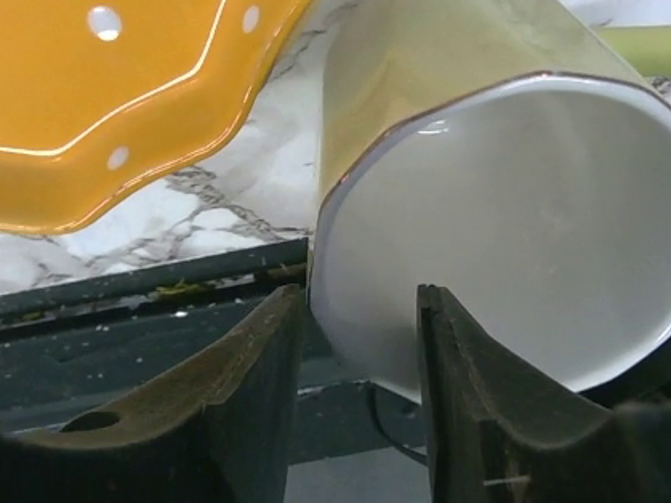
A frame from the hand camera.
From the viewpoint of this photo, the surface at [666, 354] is 22.6 cm away.
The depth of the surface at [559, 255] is 16.2 cm.
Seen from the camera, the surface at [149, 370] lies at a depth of 30.7 cm.
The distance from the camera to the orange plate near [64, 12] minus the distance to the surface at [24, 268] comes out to -11.9 cm.
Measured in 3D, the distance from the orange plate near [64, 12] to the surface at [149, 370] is 19.8 cm.
